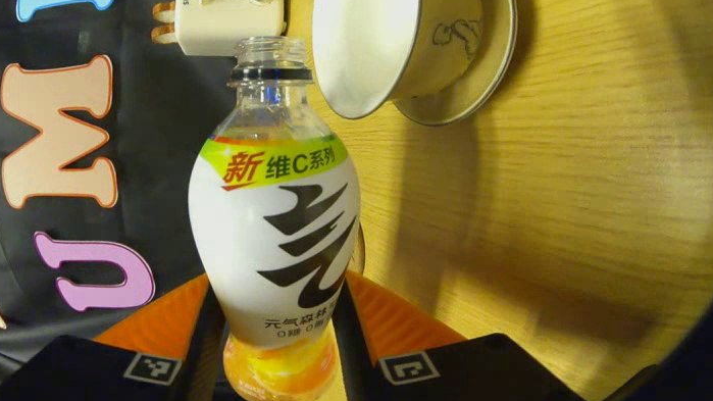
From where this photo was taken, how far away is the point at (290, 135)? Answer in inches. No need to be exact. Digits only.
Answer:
3
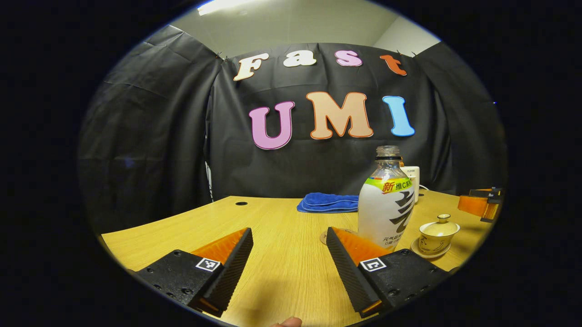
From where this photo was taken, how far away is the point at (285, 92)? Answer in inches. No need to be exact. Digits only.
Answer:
30
